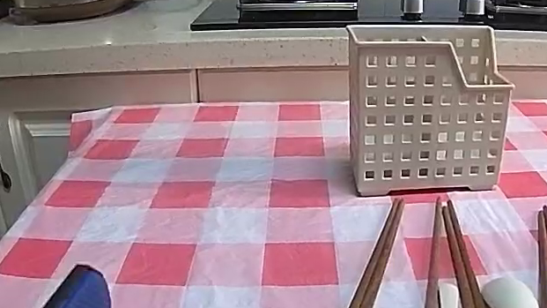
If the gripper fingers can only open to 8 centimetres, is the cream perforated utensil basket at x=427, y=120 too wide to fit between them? yes
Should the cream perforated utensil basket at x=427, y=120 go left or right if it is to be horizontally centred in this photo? left
